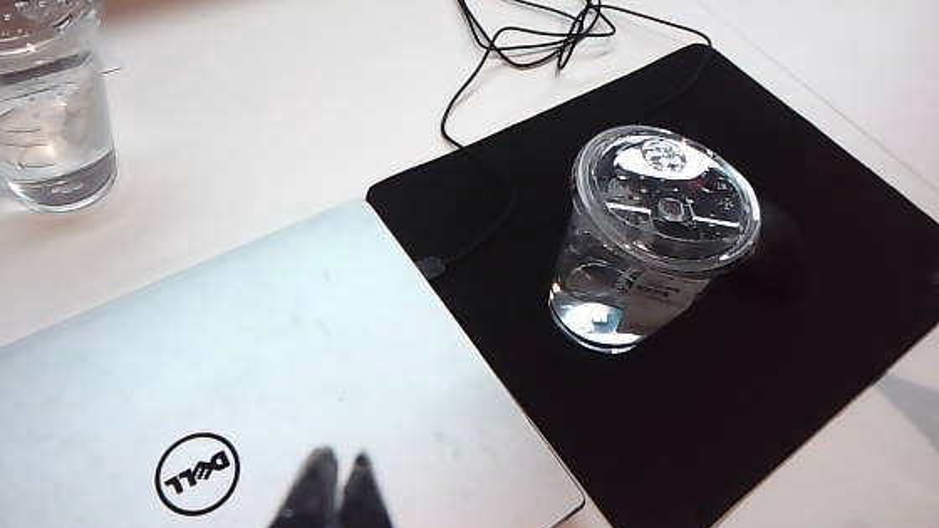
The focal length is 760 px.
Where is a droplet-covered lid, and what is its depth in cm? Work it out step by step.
Location: (668, 203)
Edges: (580, 152), (752, 248)
Apparent size = √((752 - 580)² + (248 - 152)²) = 197 px
Physical size ≈ 9.7 cm
Distance = focal length · physical size / apparent size = 760 · 9.7 / 197 = 37.4 cm
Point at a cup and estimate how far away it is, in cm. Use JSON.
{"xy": [9, 15], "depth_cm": 39.6}
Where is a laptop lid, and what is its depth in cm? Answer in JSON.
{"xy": [51, 458], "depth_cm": 37.8}
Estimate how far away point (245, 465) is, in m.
0.386
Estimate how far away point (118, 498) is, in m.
0.370
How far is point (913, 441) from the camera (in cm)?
45.7
